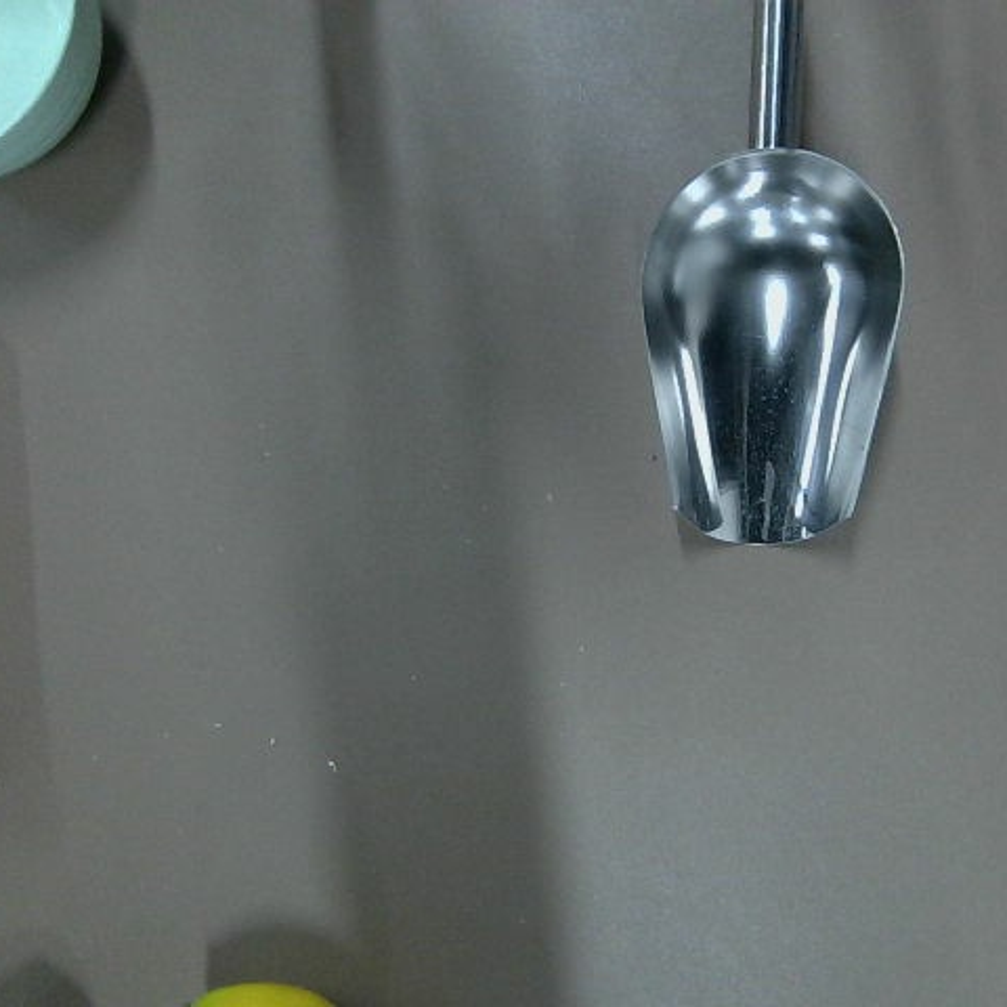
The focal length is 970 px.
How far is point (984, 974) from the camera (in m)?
0.379
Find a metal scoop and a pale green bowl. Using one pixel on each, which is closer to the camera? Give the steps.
Metal scoop: pixel (775, 263), depth ≈ 35.9 cm
Pale green bowl: pixel (19, 61), depth ≈ 41.8 cm
Comparison: 35.9 < 41.8
Closer: metal scoop
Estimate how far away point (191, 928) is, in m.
0.401
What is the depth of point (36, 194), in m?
0.421
